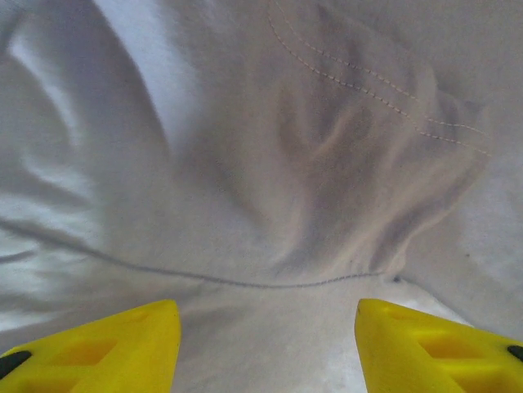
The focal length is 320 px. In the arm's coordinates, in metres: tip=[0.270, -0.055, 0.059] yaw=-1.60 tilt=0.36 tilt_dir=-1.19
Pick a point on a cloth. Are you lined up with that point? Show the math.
Cloth: at (239, 160)
Where the gripper would land: (233, 253)
Error right in the image ≈ 0.003 m
Error up in the image ≈ 0.038 m
Image right, in the arm's axes = (cos(yaw), sin(yaw)) = (cos(-1.60), sin(-1.60)) = (-0.029, -1.000)
Image up, in the arm's axes = (-sin(yaw), cos(yaw)) = (1.000, -0.029)
Move = error right × image right + error up × image up = 0.003 × (-0.029, -1.000) + 0.038 × (1.000, -0.029) = (0.038, -0.004) m
Target = tip + move = (0.270, -0.055) + (0.038, -0.004) = (0.308, -0.059) m
Length of the move = √(0.038² + (-0.004)²) = 0.038 m
Lined up (within 0.02 m)? 0.038 ≥ 0.02, so no
